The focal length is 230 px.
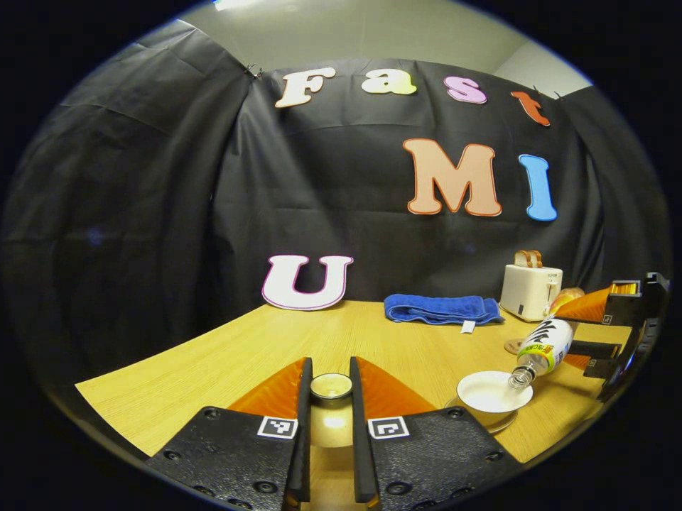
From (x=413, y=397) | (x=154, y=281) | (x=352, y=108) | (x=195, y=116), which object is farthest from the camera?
(x=352, y=108)

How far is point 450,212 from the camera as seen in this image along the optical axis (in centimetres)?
75.6

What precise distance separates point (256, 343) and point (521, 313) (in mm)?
721

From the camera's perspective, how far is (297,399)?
0.092m

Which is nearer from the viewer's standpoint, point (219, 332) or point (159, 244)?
point (219, 332)

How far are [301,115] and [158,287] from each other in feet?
3.235

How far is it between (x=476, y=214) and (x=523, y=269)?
0.299m

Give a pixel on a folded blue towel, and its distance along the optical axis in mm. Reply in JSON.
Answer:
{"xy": [440, 309], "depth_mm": 595}

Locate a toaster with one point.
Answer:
(530, 291)

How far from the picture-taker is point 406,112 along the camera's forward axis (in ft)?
2.459

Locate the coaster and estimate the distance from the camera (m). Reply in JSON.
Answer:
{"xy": [516, 346], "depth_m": 0.343}

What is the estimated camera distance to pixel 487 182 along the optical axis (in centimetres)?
70.4

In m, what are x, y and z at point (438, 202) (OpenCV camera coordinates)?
(0.355, -0.218, 0.751)

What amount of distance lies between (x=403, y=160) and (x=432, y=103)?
387 millimetres

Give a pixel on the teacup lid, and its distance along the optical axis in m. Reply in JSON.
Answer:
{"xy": [331, 387], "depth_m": 0.112}

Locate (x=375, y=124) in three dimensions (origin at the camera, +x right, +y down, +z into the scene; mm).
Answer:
(146, -611, 784)

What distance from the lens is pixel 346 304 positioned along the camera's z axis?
0.768 metres

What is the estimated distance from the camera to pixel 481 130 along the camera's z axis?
684 mm

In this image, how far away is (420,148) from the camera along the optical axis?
0.728 metres

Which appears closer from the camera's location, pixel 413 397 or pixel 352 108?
pixel 413 397

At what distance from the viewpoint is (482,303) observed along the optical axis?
625 millimetres
